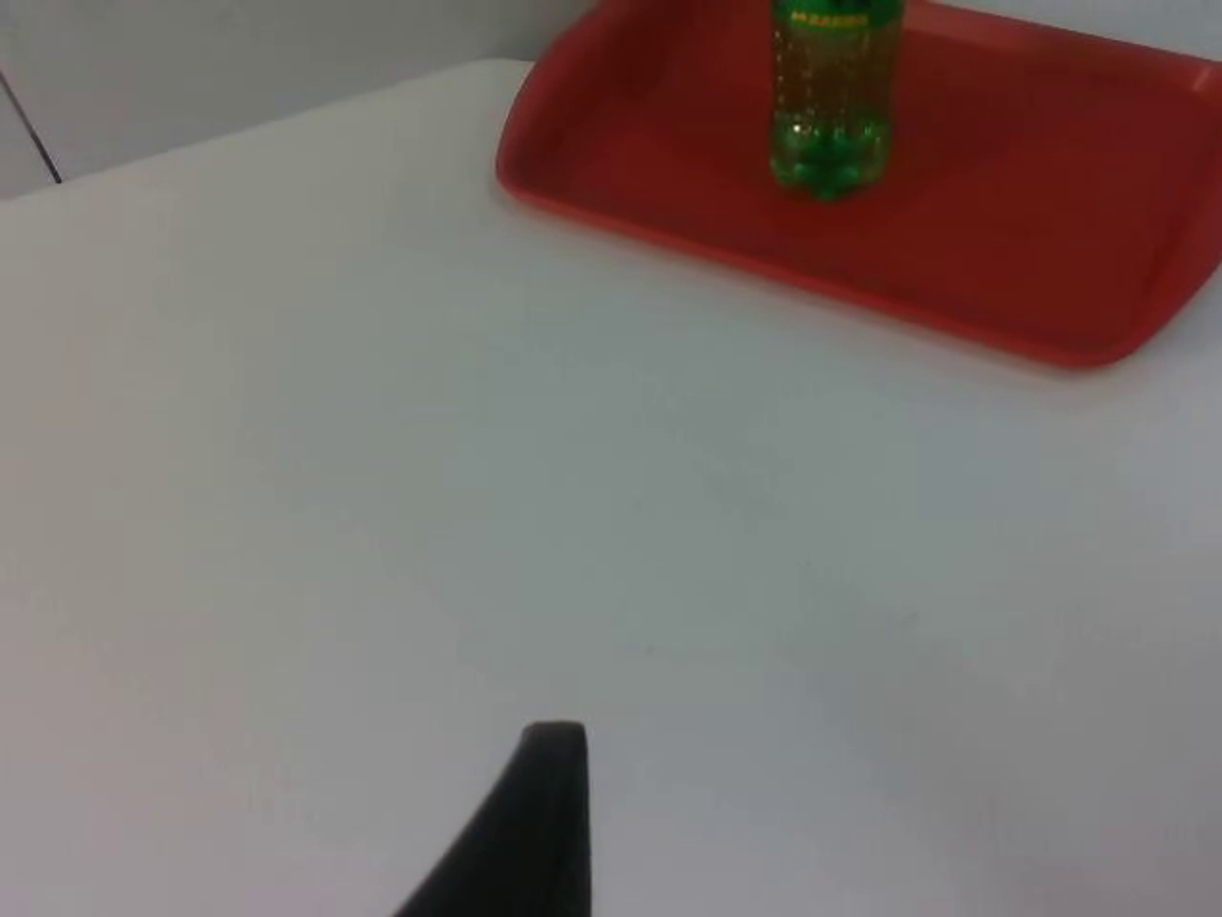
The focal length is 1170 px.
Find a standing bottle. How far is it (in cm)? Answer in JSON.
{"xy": [831, 94], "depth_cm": 57.8}
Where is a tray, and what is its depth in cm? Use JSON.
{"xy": [1033, 270], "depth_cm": 57.2}
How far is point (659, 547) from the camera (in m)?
0.488
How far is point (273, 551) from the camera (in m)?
0.505
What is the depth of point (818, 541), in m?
0.483
